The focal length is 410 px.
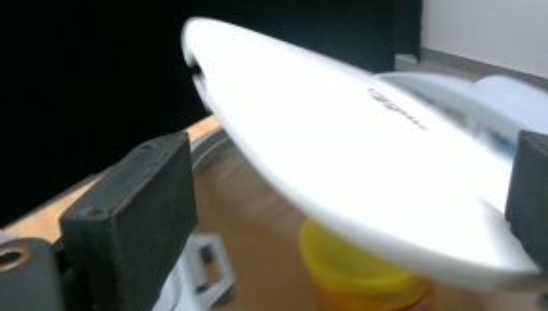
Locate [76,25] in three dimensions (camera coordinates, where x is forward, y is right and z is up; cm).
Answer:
(95.1, -44.4, 29.6)

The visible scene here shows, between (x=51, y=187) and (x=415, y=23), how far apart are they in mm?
1557

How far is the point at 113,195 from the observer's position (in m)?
0.07

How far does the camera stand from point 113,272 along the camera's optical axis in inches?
2.84

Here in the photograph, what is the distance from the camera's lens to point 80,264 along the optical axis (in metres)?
0.07

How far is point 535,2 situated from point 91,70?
1523 mm

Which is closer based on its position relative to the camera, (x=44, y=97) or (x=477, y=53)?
(x=44, y=97)

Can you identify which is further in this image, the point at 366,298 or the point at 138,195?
the point at 366,298

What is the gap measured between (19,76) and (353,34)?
1.13 meters

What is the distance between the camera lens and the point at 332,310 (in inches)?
7.91

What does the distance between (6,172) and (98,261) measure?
1084 mm

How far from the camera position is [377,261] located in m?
0.19

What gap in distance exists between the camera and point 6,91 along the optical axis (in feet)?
3.03

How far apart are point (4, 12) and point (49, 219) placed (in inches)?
20.39

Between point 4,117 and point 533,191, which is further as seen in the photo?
point 4,117

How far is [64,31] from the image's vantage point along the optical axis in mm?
941

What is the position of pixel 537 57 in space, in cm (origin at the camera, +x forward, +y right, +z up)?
(152.7, 106.2, 39.4)

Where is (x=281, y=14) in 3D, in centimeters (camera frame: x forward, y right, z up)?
(134.3, 2.7, 47.2)

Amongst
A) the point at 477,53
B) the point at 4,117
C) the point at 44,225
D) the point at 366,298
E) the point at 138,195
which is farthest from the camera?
the point at 477,53

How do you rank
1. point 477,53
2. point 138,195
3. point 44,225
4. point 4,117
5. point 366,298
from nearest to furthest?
point 138,195, point 366,298, point 44,225, point 4,117, point 477,53

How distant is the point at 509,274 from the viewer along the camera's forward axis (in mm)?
87

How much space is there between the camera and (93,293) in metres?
0.07

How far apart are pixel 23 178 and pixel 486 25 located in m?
1.69
